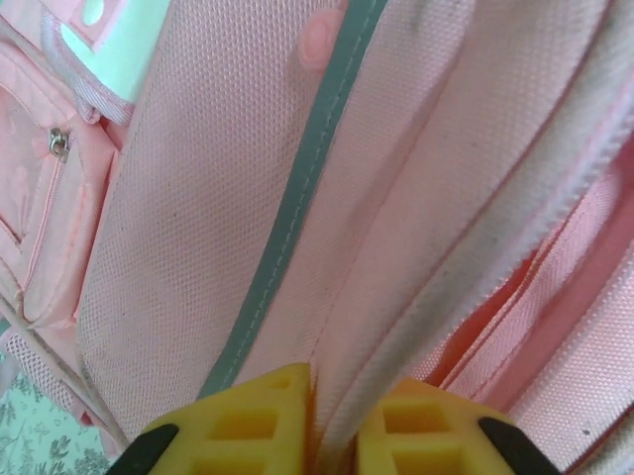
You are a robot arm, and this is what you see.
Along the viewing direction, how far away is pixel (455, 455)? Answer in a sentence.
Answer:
Seen from the camera, pixel (455, 455) lies at a depth of 5.9cm.
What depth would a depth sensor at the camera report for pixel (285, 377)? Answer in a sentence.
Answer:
In this image, the depth of pixel (285, 377) is roughly 8.2cm.
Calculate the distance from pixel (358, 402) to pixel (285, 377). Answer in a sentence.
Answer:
The estimated distance from pixel (285, 377) to pixel (358, 402) is 1.9cm.
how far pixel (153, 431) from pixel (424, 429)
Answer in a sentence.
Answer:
The distance from pixel (153, 431) to pixel (424, 429) is 4.7cm.
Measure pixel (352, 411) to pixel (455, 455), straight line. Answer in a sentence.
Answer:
Going straight from pixel (352, 411) to pixel (455, 455) covers 1.8cm.
